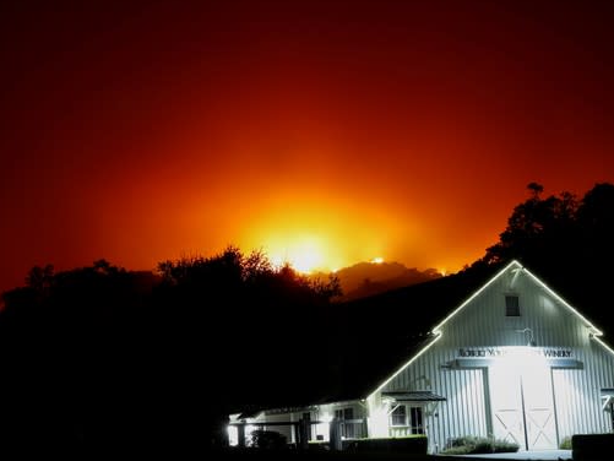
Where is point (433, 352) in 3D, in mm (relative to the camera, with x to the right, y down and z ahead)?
(5423, 5255, 40109)

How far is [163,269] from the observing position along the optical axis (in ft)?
125

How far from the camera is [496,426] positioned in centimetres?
4068

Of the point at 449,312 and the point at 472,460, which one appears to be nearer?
the point at 472,460

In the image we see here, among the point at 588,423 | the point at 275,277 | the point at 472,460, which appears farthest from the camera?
the point at 588,423

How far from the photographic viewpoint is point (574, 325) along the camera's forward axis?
44752 mm

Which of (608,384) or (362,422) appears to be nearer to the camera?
(362,422)

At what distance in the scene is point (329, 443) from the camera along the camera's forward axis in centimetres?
3450

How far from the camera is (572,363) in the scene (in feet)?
143

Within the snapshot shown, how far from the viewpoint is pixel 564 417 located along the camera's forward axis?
1672 inches

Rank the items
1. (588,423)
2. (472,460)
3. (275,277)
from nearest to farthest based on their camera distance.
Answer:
(472,460), (275,277), (588,423)

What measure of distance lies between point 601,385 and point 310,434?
1420cm

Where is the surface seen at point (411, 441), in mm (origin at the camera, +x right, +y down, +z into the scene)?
(3685, 7490, 32848)

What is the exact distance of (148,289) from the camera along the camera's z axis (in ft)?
135

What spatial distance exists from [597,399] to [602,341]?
2.98m

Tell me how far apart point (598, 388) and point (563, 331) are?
3055 millimetres

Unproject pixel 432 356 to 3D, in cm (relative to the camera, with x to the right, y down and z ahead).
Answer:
(536, 540, 4004)

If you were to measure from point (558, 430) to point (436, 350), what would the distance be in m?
7.12

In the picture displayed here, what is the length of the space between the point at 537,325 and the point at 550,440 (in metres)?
5.31

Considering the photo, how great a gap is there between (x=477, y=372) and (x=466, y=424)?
8.22 ft

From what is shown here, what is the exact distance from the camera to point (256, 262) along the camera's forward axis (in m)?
37.4

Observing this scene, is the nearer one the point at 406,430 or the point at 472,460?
the point at 472,460

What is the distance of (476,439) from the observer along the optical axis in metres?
38.5
